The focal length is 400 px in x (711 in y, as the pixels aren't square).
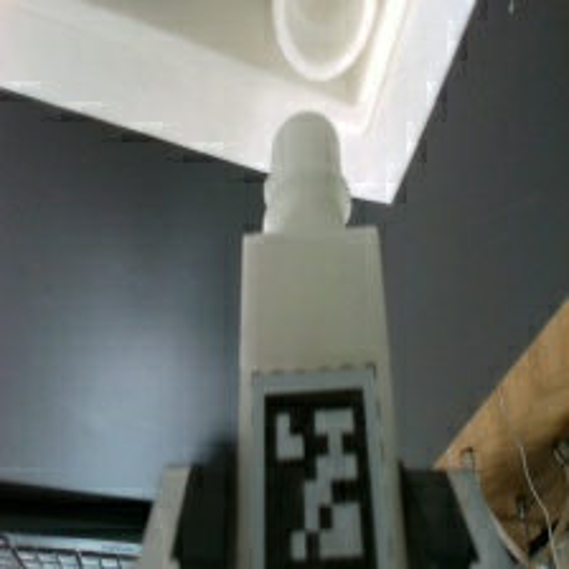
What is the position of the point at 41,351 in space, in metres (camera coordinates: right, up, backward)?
(-0.162, -0.027, -0.265)

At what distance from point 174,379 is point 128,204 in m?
0.100

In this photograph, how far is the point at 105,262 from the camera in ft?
0.738

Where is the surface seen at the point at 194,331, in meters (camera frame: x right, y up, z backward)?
(-0.061, -0.019, -0.258)

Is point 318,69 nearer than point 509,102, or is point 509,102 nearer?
point 318,69

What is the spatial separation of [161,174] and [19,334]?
13.3 cm

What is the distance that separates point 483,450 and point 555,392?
388 mm

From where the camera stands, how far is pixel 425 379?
0.290 m

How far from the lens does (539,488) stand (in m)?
2.373

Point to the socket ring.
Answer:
(331, 31)

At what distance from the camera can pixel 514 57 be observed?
0.170m

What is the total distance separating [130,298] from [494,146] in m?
0.203

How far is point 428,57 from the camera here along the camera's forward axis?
0.447ft

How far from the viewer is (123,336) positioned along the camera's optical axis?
0.258 m

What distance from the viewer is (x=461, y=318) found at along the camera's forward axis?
25.6 cm

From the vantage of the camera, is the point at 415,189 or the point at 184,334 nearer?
the point at 415,189

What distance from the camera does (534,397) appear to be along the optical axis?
75.73 inches

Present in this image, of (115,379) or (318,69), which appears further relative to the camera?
(115,379)
